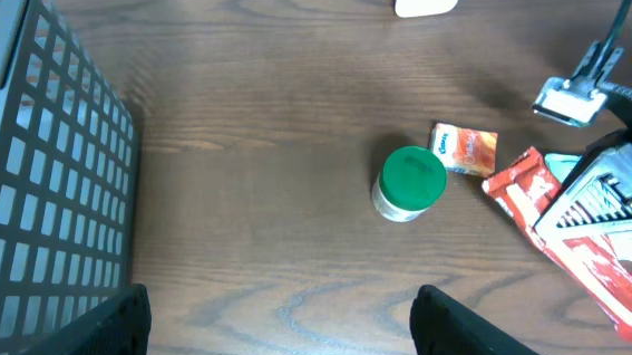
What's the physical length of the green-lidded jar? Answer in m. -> 0.089 metres.
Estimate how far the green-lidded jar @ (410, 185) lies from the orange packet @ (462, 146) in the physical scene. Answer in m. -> 0.124 metres.
